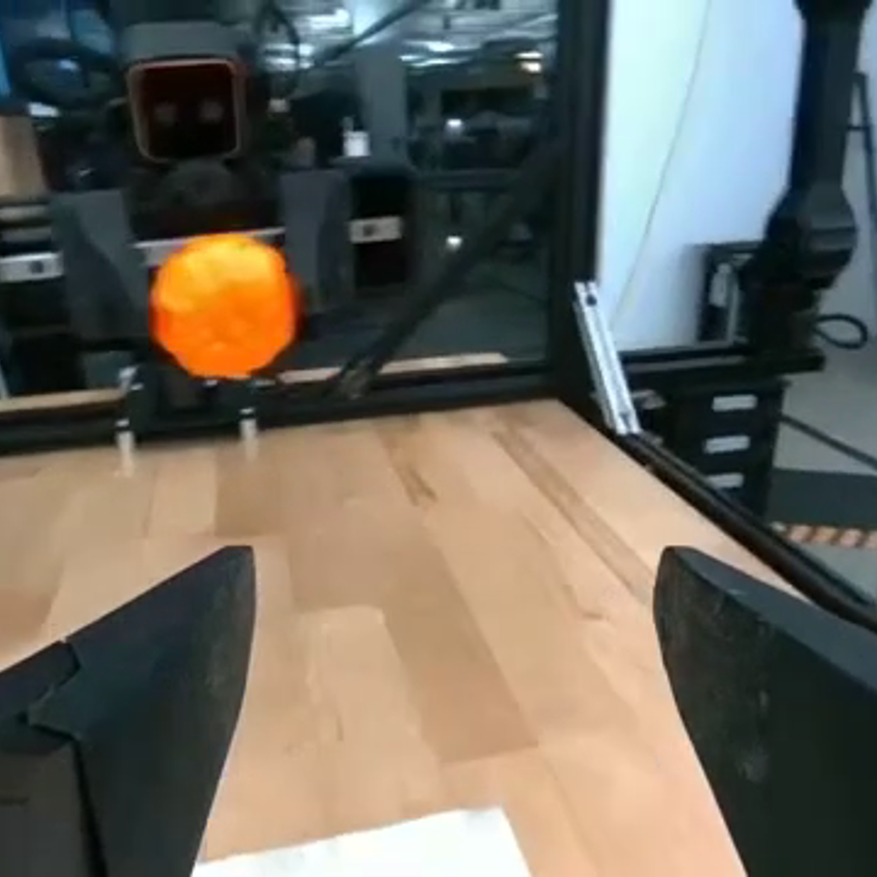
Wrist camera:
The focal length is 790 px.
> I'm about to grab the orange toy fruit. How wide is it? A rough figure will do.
2 inches.
